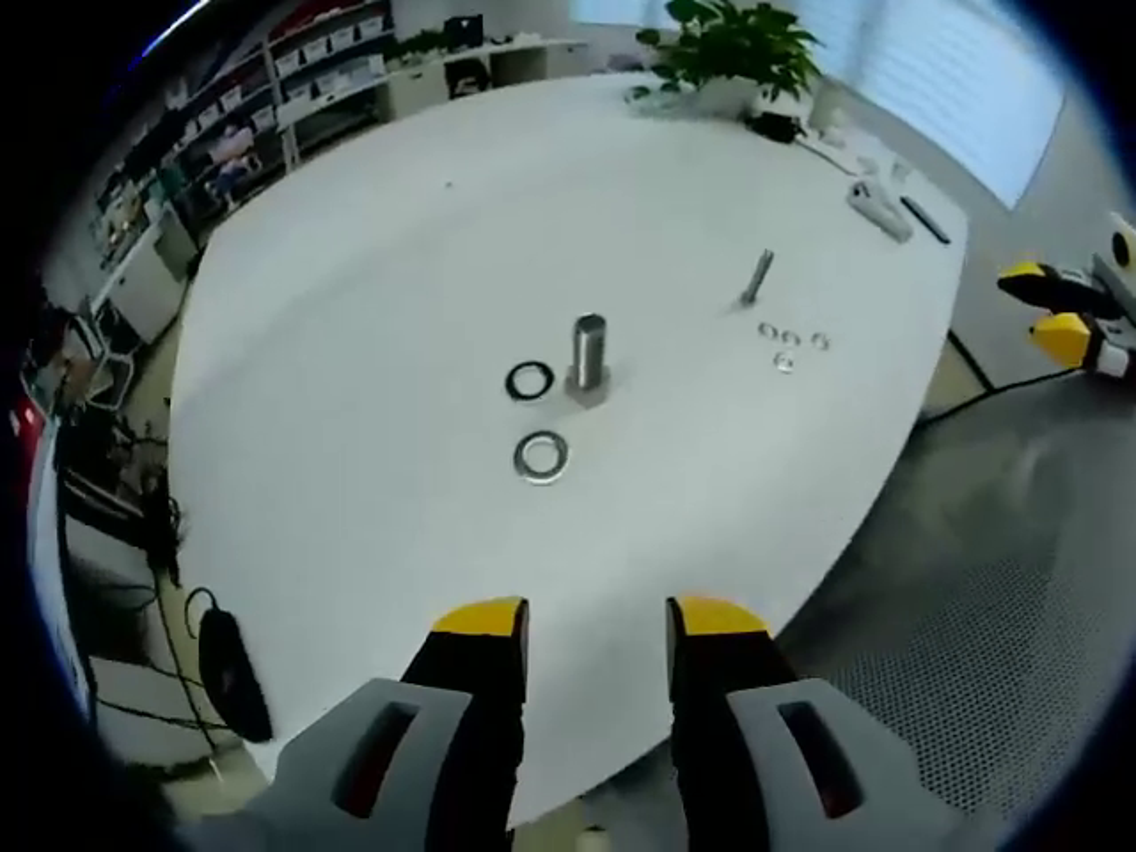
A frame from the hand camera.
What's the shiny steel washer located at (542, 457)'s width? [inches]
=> 1.4 inches
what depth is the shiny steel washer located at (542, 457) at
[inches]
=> 9.4 inches
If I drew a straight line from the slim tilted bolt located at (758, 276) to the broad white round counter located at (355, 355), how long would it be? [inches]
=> 13.8 inches
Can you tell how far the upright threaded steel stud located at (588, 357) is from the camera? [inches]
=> 8.6 inches
